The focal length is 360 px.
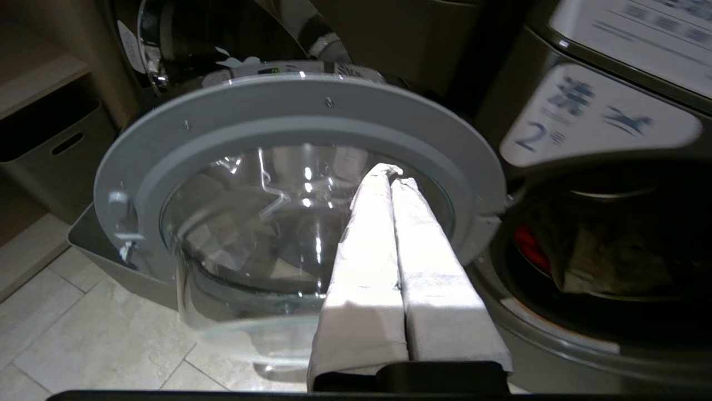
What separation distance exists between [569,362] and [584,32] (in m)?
0.75

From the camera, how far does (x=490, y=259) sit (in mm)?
729

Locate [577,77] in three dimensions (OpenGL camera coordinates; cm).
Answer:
(23.3, 13.4, -37.9)

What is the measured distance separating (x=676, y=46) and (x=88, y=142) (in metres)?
1.18

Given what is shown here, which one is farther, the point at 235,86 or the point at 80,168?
the point at 80,168

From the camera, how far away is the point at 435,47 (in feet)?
1.46

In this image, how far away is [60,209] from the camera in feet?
3.36

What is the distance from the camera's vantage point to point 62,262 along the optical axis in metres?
1.06

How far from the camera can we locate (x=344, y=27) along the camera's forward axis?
0.47 meters

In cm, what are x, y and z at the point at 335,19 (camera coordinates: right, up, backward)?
(-2.4, 23.9, -47.0)

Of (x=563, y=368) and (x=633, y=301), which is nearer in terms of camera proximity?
(x=633, y=301)

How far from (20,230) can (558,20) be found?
1411mm

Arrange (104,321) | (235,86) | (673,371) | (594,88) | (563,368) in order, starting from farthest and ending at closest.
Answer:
(104,321)
(563,368)
(673,371)
(594,88)
(235,86)

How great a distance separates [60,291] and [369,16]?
43.76 inches

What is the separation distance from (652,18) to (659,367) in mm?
692

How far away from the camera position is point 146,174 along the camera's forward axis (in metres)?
0.36

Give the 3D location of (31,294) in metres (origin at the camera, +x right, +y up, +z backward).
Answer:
(-0.883, -0.245, -0.997)

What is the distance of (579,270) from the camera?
0.75 meters

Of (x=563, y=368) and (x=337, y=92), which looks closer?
(x=337, y=92)

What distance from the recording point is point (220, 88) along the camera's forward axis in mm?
293

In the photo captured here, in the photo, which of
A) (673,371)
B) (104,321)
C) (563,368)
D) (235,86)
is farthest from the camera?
(104,321)

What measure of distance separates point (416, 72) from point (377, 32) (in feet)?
0.23

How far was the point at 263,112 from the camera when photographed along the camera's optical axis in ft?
1.03
